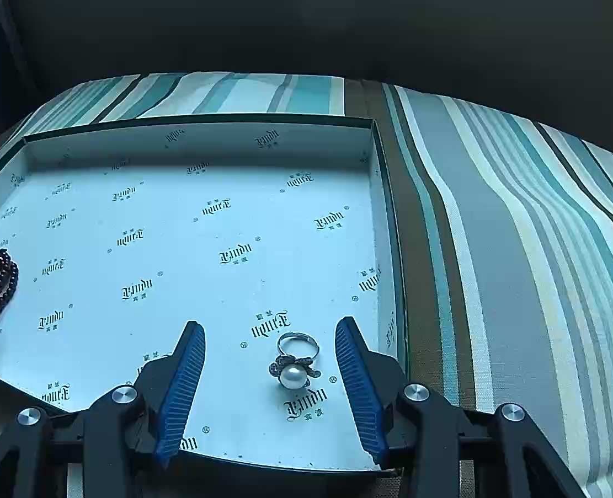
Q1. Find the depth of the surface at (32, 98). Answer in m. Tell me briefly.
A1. Along the camera's viewing axis, the surface at (32, 98) is 0.63 m out.

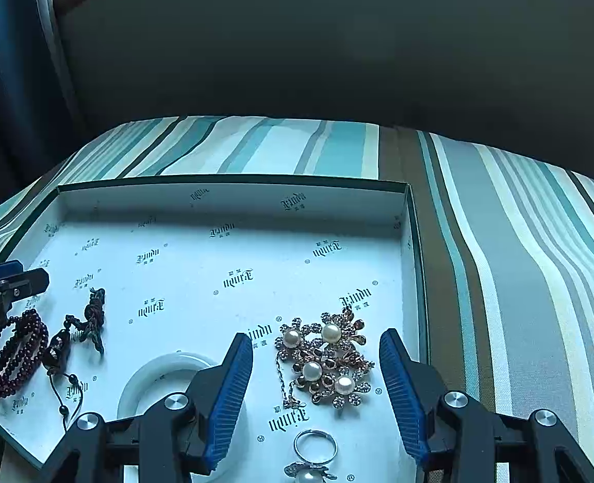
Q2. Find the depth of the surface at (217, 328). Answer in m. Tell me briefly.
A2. Along the camera's viewing axis, the surface at (217, 328) is 0.17 m out.

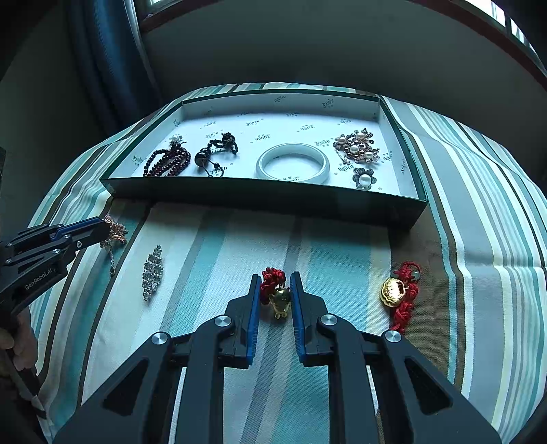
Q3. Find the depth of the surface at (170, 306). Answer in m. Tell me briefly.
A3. Along the camera's viewing axis, the surface at (170, 306) is 0.13 m out.

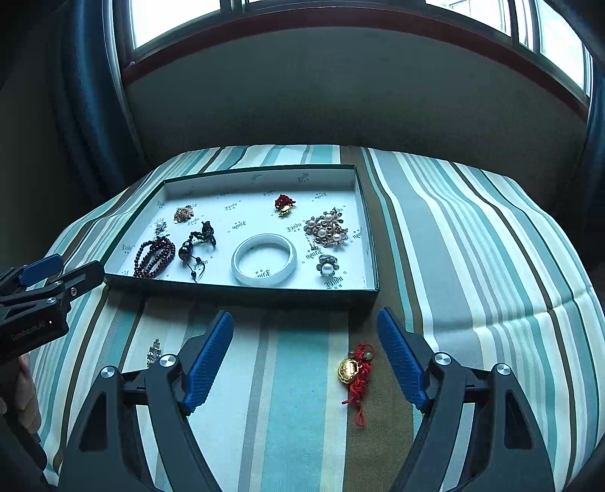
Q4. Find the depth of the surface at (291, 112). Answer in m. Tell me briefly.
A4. Along the camera's viewing axis, the surface at (291, 112) is 0.65 m out.

